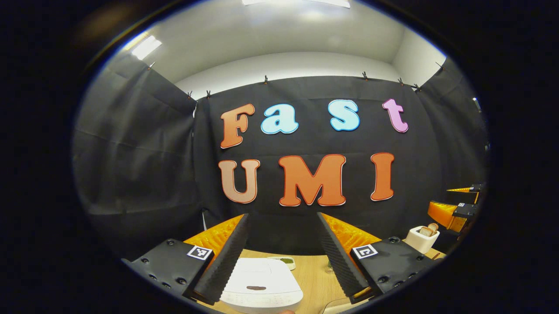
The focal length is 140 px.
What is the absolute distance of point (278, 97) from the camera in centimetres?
85.7

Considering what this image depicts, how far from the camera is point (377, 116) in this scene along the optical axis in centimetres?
62.6

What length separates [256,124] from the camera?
865mm

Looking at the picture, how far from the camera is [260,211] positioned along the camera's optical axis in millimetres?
780

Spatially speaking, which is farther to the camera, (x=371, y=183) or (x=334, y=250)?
(x=371, y=183)

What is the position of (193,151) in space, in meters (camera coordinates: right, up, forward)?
(-0.687, 0.063, 0.973)

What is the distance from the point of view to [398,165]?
0.535 metres

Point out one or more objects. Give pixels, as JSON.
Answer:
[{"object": "white rice cooker", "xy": [261, 288]}, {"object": "white toaster", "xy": [422, 237]}, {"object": "small dish", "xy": [286, 261]}]

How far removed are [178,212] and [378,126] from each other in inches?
53.14

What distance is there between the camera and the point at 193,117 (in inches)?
40.37

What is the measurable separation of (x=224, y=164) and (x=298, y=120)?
0.580 meters

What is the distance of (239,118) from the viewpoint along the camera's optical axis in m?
0.924

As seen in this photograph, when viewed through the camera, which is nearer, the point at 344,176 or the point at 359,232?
the point at 359,232

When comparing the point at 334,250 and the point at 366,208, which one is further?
the point at 366,208

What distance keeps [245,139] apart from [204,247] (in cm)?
84.1

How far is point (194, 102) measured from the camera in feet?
3.453

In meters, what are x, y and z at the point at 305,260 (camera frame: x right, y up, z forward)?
(0.153, -0.666, 0.591)

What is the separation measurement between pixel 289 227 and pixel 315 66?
1.382 meters
